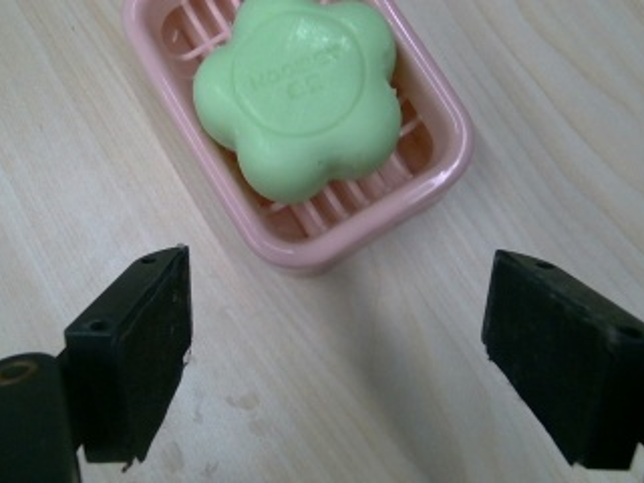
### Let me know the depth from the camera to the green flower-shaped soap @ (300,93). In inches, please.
Estimated at 4.9 inches.

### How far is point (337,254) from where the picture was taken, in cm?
About 14.0 centimetres from the camera.

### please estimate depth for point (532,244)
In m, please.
The depth is 0.171 metres.

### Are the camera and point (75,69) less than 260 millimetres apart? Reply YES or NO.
YES

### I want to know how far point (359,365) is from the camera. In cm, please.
About 16.6 centimetres from the camera.

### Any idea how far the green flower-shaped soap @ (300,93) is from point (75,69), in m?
It's about 0.117 metres.

